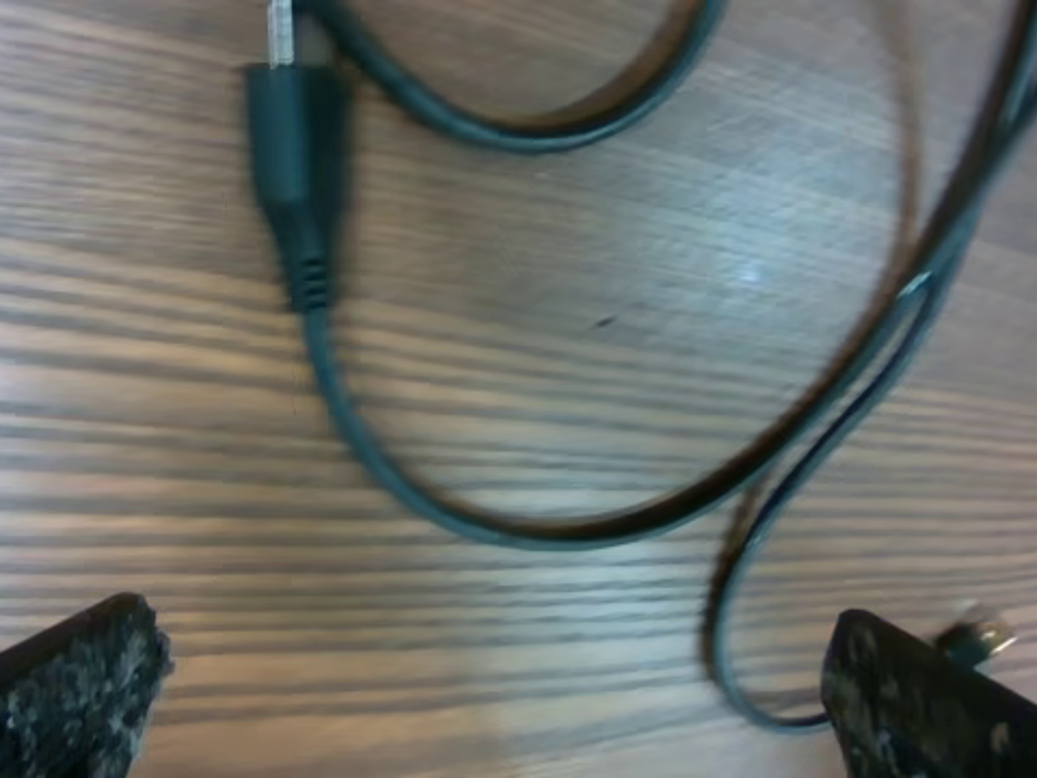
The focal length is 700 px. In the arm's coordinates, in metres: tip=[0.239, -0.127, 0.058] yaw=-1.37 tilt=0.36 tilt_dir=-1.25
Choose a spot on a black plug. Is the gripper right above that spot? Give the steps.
Black plug: at (294, 87)
Going straight down, the gripper lands at: (384, 418)
Gap right in the picture ≈ -0.015 m
Gap up in the picture ≈ 0.068 m
Picture right, in the arm's axes = (cos(yaw), sin(yaw)) = (cos(-1.37), sin(-1.37)) = (0.199, -0.980)
Picture up, in the arm's axes = (-sin(yaw), cos(yaw)) = (0.980, 0.199)
Move = gap right × picture right + gap up × picture up = -0.015 × (0.199, -0.980) + 0.068 × (0.980, 0.199) = (0.064, 0.028) m
New position = tip + move = (0.239, -0.127) + (0.064, 0.028) = (0.303, -0.099) m
Length of the move = √(0.064² + 0.028²) = 0.070 m
Lined up (within 0.02 m)? 0.070 ≥ 0.02, so no
